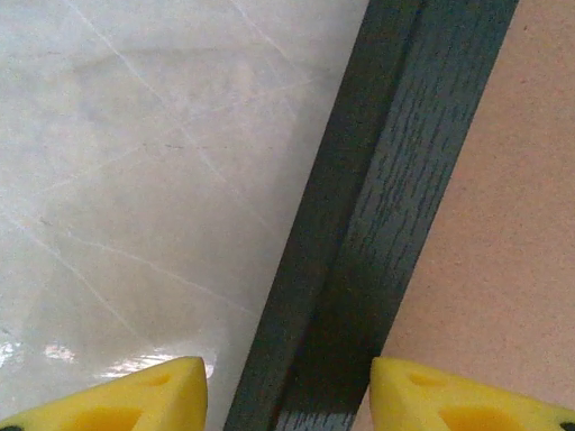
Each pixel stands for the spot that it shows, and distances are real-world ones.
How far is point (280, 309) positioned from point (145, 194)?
0.123 feet

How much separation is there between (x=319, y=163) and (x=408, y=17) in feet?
0.104

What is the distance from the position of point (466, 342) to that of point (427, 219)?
5.8cm

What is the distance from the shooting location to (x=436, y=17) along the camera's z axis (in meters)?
0.075

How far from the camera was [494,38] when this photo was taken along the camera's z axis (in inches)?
3.15

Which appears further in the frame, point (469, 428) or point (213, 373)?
point (213, 373)

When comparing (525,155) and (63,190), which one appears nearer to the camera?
(63,190)

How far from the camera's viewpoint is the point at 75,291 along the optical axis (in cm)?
9.5

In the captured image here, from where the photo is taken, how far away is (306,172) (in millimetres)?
102

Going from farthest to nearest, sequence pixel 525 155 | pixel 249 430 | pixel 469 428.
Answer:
pixel 525 155, pixel 249 430, pixel 469 428

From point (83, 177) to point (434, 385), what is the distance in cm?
7.8

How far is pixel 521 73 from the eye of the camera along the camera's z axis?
0.109 metres

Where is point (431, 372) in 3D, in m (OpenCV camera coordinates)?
(0.027, 0.029, 0.081)

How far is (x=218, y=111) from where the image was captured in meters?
0.093

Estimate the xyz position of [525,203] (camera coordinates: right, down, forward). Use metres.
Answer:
(0.064, -0.003, 0.119)

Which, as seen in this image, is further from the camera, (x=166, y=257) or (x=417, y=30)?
(x=166, y=257)

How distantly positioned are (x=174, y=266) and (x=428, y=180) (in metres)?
0.057

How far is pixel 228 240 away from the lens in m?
0.101

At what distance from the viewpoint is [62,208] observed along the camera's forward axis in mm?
90

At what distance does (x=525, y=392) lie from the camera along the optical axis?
0.138m

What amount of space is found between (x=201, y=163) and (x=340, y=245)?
0.036 meters

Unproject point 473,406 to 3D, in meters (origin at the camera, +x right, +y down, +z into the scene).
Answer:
(0.030, 0.031, 0.070)

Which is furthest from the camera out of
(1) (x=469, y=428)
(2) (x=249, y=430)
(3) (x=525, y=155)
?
(3) (x=525, y=155)
